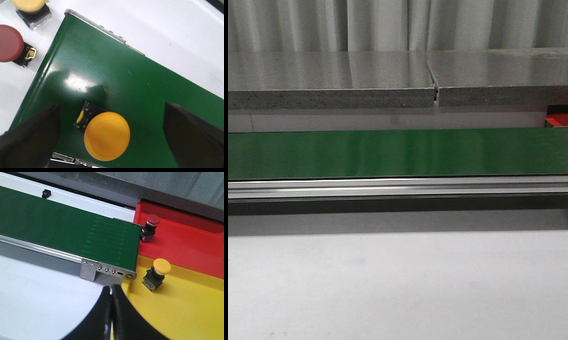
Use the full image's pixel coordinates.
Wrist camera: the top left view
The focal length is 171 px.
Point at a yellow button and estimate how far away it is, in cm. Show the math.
Location: (106, 135)
Endpoints: (86, 126), (127, 146)
Span in the image = sqrt((127 - 86)^2 + (146 - 126)^2) = 46 px
True span: about 4.0 cm
Depth = focal length * true span / span in the image = 171 * 4.0 / 46 = 14.9 cm
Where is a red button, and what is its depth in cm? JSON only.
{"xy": [10, 42], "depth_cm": 17.6}
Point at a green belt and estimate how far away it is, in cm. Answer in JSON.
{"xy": [140, 80], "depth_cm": 22.6}
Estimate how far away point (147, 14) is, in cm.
30.4
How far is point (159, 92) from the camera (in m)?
0.234
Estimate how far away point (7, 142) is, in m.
0.066
